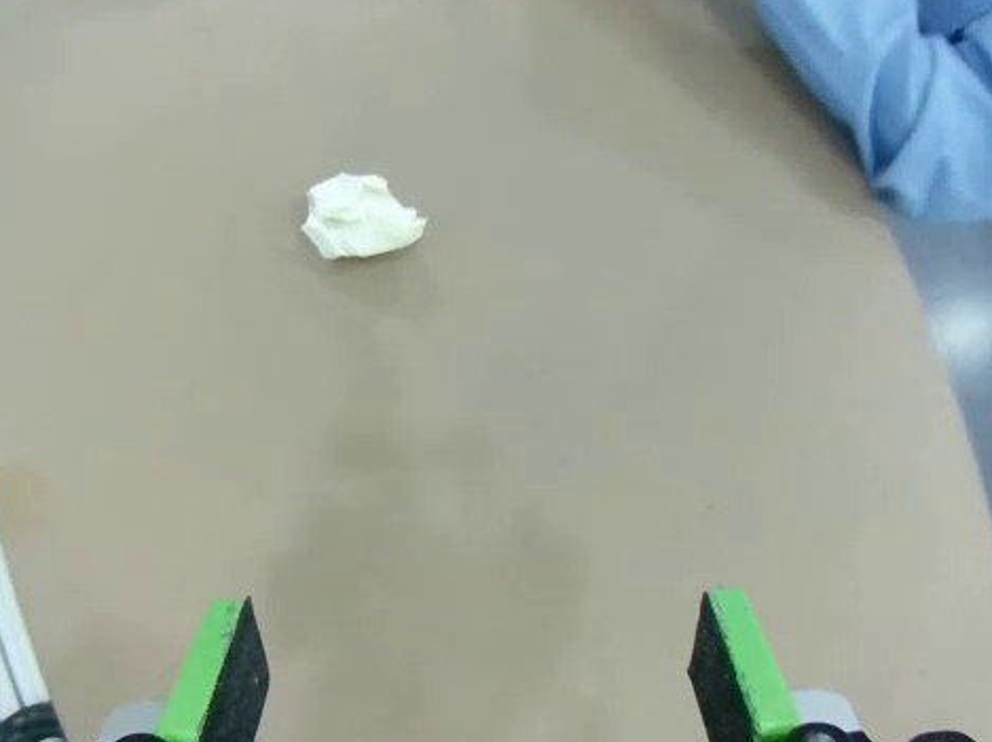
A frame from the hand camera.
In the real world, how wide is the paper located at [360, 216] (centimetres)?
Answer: about 6.5 cm
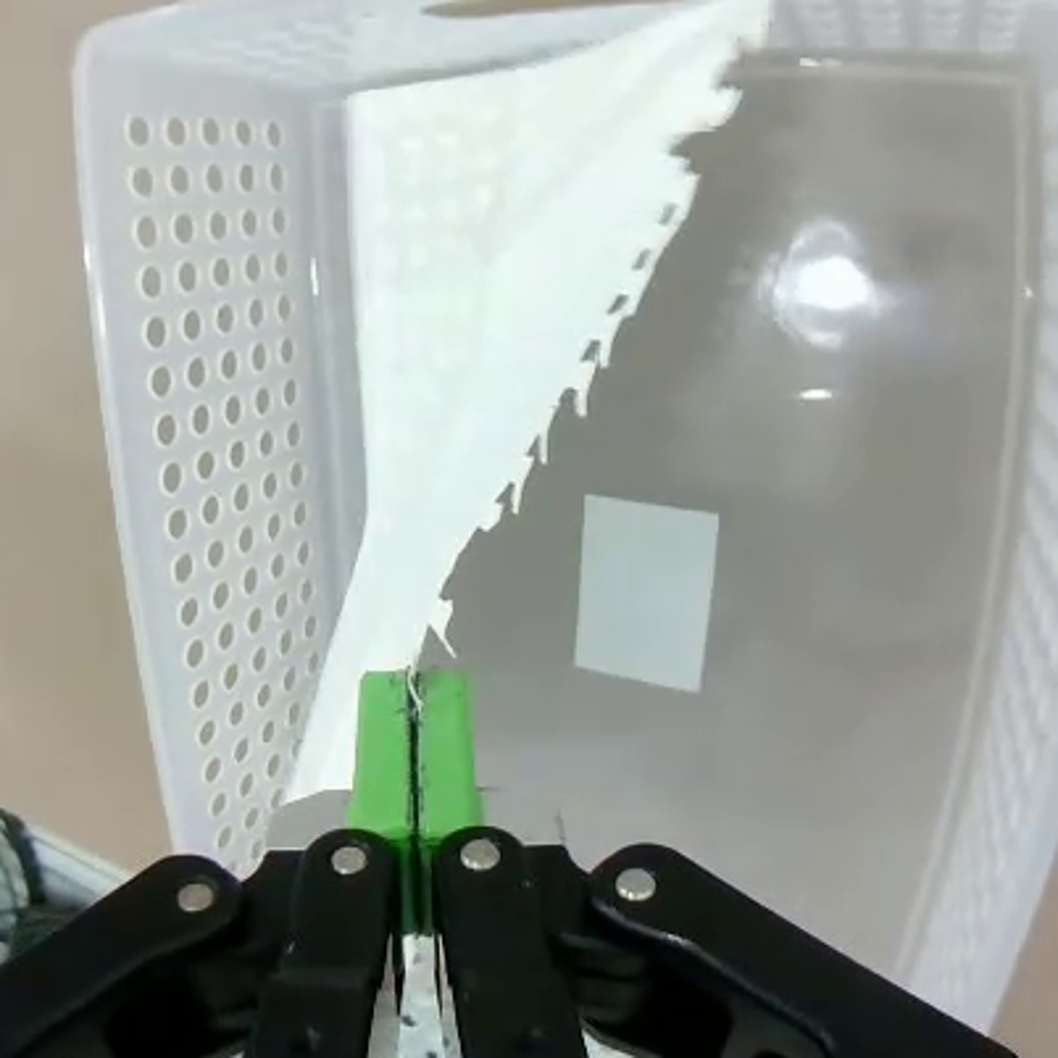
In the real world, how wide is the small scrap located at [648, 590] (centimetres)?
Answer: about 3.5 cm
